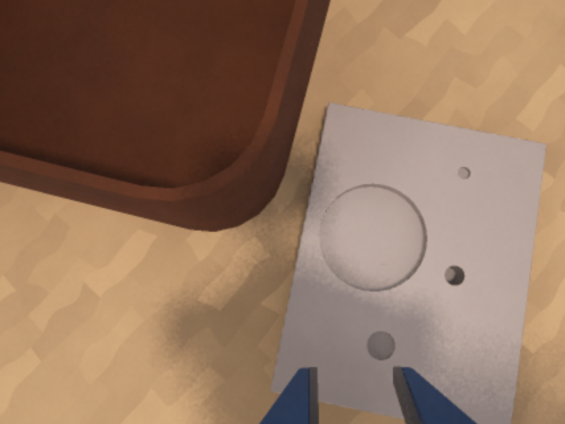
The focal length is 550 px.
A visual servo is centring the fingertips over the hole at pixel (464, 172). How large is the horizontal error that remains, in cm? 10
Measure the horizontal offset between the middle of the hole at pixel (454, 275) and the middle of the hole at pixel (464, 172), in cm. 5
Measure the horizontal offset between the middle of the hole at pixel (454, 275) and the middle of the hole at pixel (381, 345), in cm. 5
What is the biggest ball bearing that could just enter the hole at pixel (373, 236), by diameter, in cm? 5
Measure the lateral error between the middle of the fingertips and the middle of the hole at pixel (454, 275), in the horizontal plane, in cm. 6
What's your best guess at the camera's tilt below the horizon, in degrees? 81
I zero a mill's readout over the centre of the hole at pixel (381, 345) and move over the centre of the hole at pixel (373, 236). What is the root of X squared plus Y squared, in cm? 5
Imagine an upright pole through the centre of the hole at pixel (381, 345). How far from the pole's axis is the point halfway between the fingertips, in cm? 2
